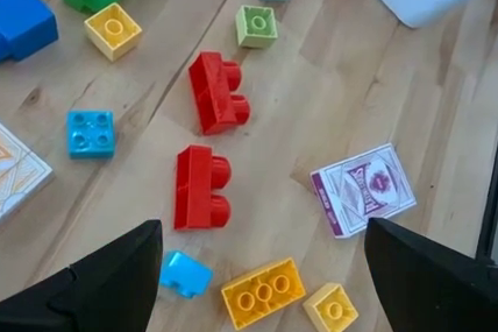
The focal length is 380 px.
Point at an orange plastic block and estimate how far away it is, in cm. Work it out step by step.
Pixel: (267, 288)
Edges: (228, 309), (298, 274)
Size in the image = √((298 - 228)² + (309 - 274)²) = 78 px
Actual size ≈ 6.3 cm
Depth = focal length × actual size / size in the image = 380 × 6.3 / 78 = 30.7 cm
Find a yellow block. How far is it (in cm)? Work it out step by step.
Pixel: (328, 308)
Edges: (318, 290), (343, 329)
Size in the image = √((343 - 318)² + (329 - 290)²) = 46 px
Actual size ≈ 3.6 cm
Depth = focal length × actual size / size in the image = 380 × 3.6 / 46 = 29.7 cm
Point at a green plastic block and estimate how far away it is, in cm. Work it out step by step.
Pixel: (256, 20)
Edges: (236, 26), (276, 26)
Size in the image = 276 - 236 = 40 px
Actual size ≈ 3.7 cm
Depth = focal length × actual size / size in the image = 380 × 3.7 / 40 = 35.1 cm
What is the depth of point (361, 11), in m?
0.429
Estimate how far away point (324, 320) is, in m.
0.304
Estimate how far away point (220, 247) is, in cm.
31.1
